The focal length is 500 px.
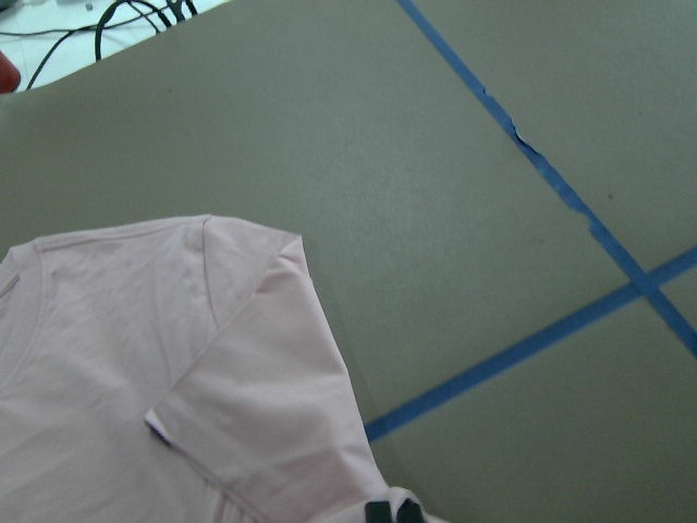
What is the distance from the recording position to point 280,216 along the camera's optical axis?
1.169 ft

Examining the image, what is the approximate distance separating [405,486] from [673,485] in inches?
5.22

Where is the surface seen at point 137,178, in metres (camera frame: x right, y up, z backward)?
(-0.165, 0.064, -0.392)

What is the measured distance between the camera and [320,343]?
0.305 metres

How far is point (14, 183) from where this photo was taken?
0.409m

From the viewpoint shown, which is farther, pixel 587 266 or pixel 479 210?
pixel 479 210

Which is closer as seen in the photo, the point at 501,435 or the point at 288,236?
the point at 501,435

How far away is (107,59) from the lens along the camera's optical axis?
46.4 cm

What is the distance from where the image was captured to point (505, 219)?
329 millimetres

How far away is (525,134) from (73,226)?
339 millimetres

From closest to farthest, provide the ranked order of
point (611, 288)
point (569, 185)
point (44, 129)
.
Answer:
point (611, 288) < point (569, 185) < point (44, 129)

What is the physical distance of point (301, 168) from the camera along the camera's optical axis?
14.71 inches

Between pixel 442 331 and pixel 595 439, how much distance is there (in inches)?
3.81

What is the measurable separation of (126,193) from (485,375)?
29.2 cm

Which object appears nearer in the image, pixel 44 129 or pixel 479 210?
pixel 479 210

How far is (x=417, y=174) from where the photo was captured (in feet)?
1.166

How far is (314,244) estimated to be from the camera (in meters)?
0.342

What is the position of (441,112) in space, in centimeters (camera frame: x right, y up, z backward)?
(6.9, 11.0, -37.8)

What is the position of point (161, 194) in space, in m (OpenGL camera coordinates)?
(-0.142, 0.049, -0.381)

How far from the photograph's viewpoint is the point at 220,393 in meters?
0.301

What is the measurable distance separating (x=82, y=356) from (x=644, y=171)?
38.7 cm

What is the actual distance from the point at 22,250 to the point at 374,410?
0.944 feet

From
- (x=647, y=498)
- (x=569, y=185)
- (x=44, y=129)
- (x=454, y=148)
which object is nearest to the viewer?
(x=647, y=498)
